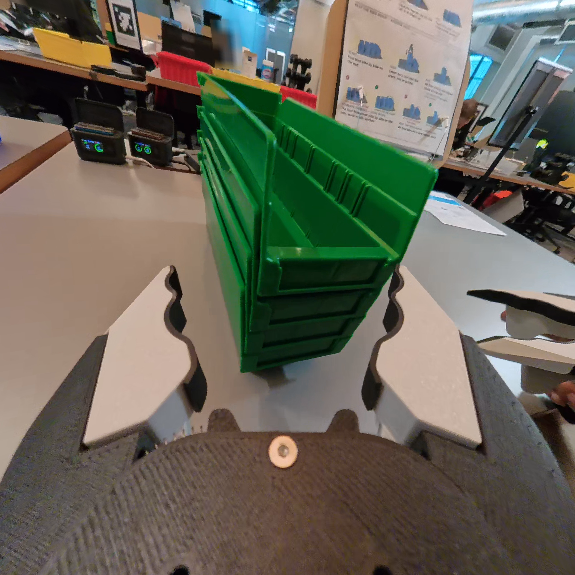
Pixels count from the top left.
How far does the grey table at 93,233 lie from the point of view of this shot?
The grey table at 93,233 sits about 0.313 m away.

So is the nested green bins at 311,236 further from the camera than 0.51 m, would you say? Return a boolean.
False

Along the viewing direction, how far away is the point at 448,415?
Looks like 0.061 m.

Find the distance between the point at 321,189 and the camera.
Somewhere near 0.227 m.

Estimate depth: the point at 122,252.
Approximately 0.299 m.

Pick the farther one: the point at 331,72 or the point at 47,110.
The point at 47,110, I'd say.

